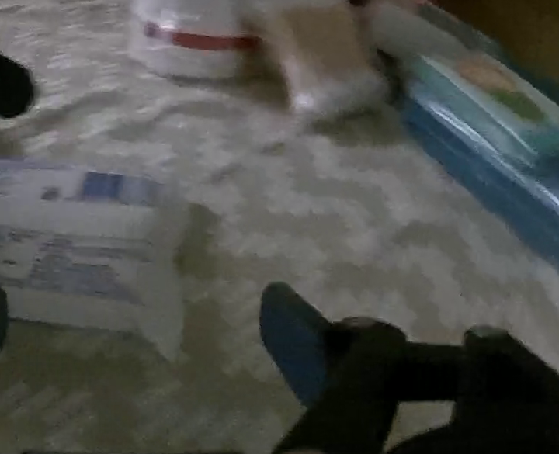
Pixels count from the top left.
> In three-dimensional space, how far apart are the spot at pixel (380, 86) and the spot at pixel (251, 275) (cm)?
approximately 13.7 centimeters
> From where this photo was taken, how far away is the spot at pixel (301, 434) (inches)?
approximately 2.6 inches
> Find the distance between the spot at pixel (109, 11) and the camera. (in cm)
approximately 35.9 centimeters
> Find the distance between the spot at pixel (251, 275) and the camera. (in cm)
approximately 18.3 centimeters
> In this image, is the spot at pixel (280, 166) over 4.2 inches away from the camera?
yes
